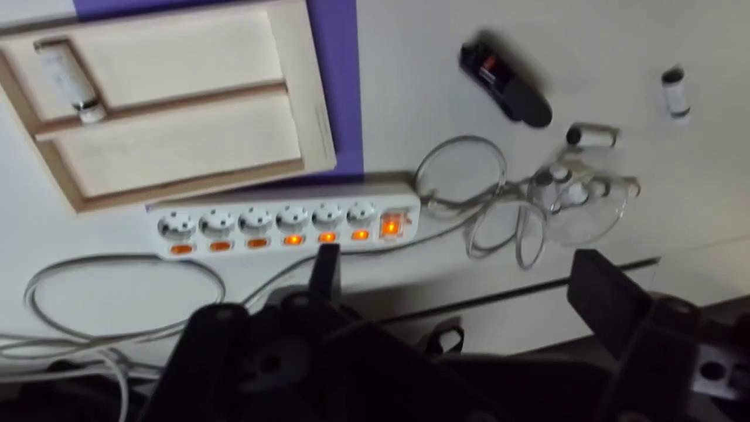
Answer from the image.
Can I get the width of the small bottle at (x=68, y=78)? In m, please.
0.029 m
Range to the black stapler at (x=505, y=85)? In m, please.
0.478 m
